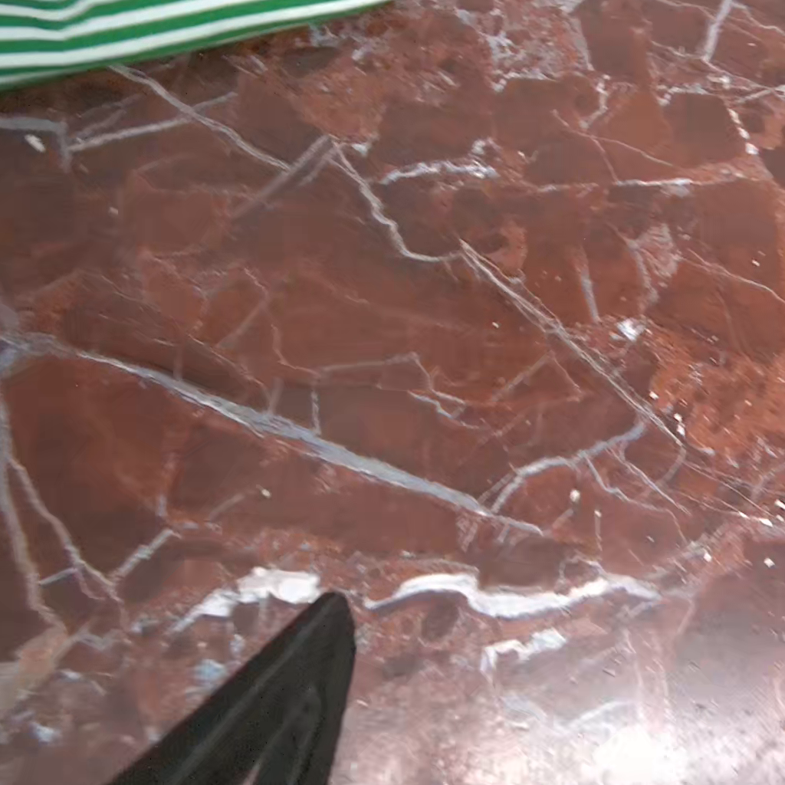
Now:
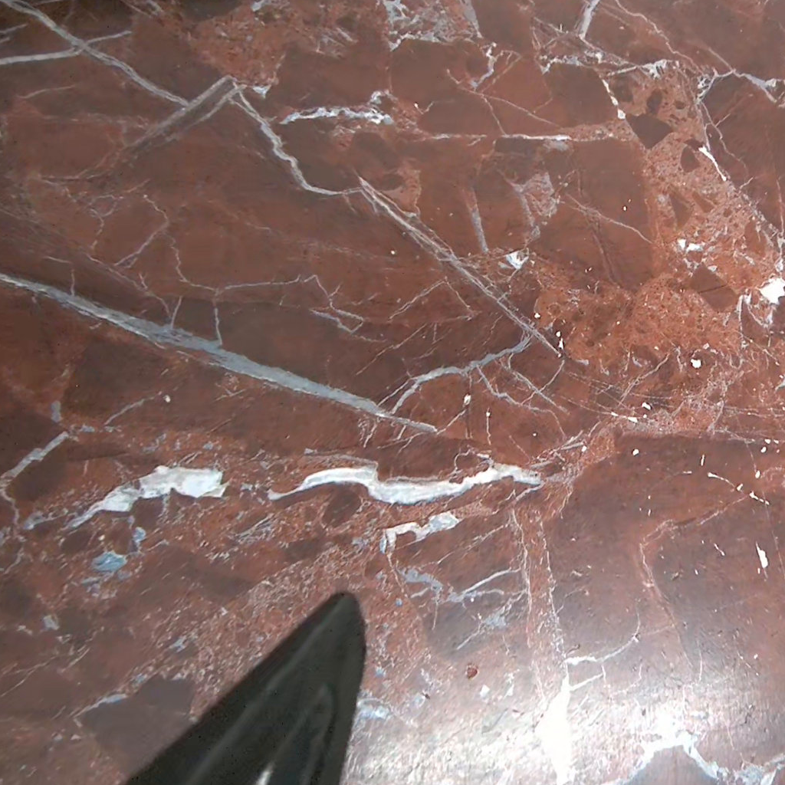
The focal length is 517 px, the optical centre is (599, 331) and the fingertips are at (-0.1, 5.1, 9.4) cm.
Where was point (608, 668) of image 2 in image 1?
out of view
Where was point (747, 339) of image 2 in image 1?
out of view
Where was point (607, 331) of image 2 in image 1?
[735, 413]
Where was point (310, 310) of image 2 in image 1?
[408, 393]
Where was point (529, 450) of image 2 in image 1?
[644, 557]
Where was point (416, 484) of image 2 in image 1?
[519, 595]
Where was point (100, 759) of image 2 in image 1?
out of view
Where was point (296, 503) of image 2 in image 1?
[392, 613]
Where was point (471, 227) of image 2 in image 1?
[581, 292]
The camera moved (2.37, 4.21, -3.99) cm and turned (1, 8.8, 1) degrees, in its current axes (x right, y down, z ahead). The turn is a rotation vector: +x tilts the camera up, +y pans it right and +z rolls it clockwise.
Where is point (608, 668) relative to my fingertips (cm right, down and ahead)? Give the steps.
Same point in image 1: out of view, so can't triangulate
Depth by eye ≈ 26.7 cm
Right of the camera ≈ 0.5 cm
Down from the camera ≈ 16.3 cm
Offset = (right, down, depth) - fingertips = (0.5, 16.3, 26.7) - (-0.1, 5.1, 9.4) = (0.6, 11.2, 17.3) cm
Between the fingers? no
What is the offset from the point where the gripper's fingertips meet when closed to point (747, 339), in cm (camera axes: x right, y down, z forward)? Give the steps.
Same point in image 1: out of view, so can't triangulate
Depth by eye ≈ 33.3 cm
Right of the camera = (x - centre x) · depth / focal length = (747 - 599) · 33.3 / 517 = 9.5 cm
Down from the camera = (y - centre y) · depth / focal length = (339 - 331) · 33.3 / 517 = 0.5 cm
Offset = (right, down, depth) - fingertips = (9.5, 0.5, 33.3) - (-0.1, 5.1, 9.4) = (9.6, -4.6, 23.9) cm
Between the fingers? no
